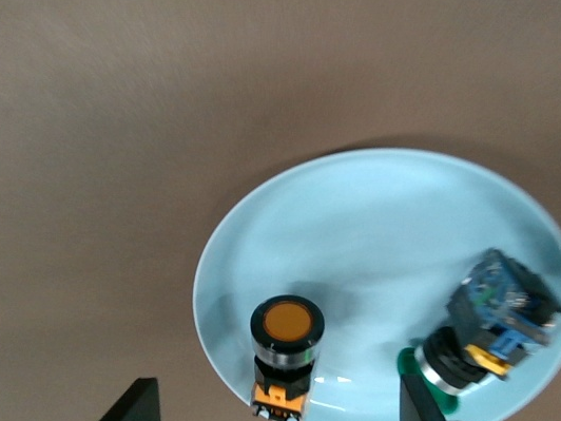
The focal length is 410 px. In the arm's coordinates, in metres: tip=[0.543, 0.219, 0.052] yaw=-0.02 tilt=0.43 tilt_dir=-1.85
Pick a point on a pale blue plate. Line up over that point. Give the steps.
Pale blue plate: at (371, 234)
Going straight down, the gripper lands at: (289, 351)
Offset right in the image ≈ 0.034 m
Offset up in the image ≈ 0.038 m
Image right, in the arm's axes = (cos(yaw), sin(yaw)) = (cos(-0.02), sin(-0.02)) = (1.000, -0.020)
Image up, in the arm's axes = (-sin(yaw), cos(yaw)) = (0.020, 1.000)
Move = offset right × image right + offset up × image up = 0.034 × (1.000, -0.020) + 0.038 × (0.020, 1.000) = (0.035, 0.037) m
Target = tip + move = (0.543, 0.219) + (0.035, 0.037) = (0.578, 0.256) m
Length of the move = √(0.035² + 0.037²) = 0.051 m
Lined up before the move (within 0.02 m)? 0.051 ≥ 0.02, so no
